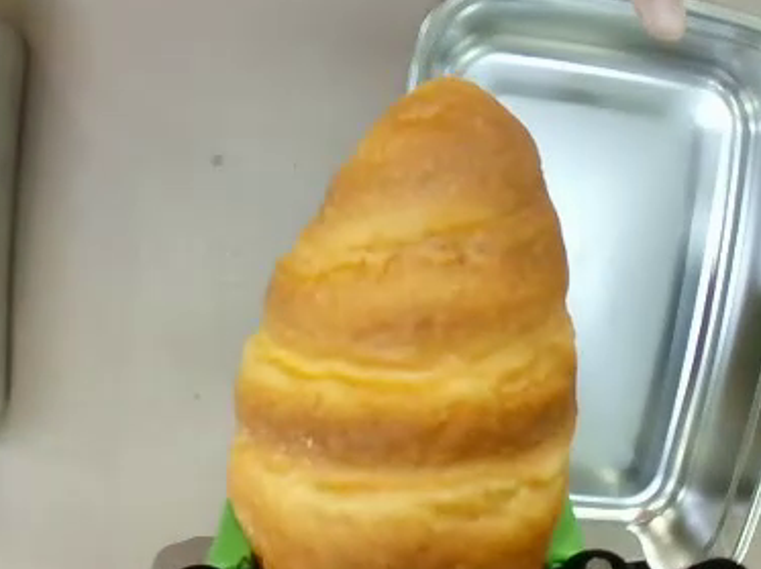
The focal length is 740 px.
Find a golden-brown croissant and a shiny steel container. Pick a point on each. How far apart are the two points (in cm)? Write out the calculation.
Golden-brown croissant: at (404, 390), depth ≈ 10.5 cm
Shiny steel container: at (725, 290), depth ≈ 23.6 cm
Difference across the image ≈ 12.3 cm
Depth difference = 23.6 − 10.5 = 13.1 cm
Total distance = √(difference across the image² + depth difference²) = √(12.3² + 13.1²) = 18.0 cm
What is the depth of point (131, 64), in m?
0.247
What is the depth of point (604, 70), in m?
0.231
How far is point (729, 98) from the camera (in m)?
0.224
